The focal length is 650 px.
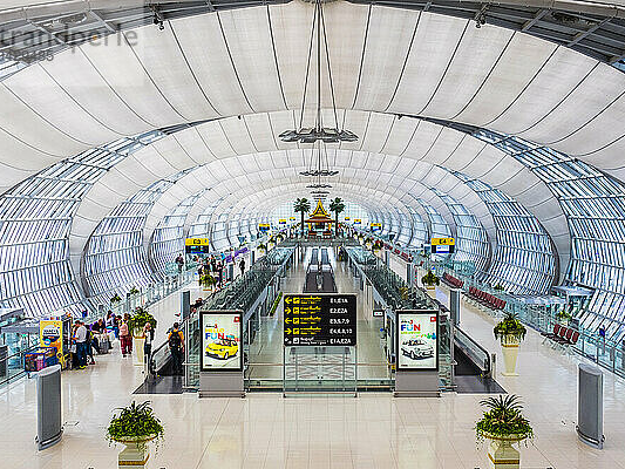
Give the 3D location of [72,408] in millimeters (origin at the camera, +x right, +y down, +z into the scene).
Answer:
(-5465, 3959, 14782)

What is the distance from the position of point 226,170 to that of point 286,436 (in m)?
57.2

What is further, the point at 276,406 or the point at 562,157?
the point at 562,157

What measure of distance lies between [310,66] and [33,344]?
52.9 ft

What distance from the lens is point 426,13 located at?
23756 millimetres

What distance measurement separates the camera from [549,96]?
91.6ft

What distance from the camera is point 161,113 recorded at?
103 feet

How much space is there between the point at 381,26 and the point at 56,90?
524 inches

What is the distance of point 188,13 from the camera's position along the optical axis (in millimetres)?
22967

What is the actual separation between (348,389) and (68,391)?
23.1 ft

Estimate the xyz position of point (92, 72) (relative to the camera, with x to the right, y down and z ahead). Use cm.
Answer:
(-875, -644, 2579)

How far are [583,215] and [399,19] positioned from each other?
2830 centimetres

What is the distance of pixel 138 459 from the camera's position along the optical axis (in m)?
10.2

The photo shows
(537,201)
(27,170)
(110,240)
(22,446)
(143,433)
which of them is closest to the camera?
(143,433)

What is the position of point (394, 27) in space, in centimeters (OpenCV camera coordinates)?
(316, -795, 2486)

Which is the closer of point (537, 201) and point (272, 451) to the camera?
point (272, 451)

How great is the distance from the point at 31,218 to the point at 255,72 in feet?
78.2

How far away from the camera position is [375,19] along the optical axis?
2451 centimetres

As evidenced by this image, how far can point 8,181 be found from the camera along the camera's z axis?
31.2 m

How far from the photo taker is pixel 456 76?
27.9 meters

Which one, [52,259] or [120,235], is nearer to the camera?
[52,259]

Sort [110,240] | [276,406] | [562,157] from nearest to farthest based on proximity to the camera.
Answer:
[276,406]
[562,157]
[110,240]

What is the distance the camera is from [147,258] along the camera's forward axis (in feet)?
243
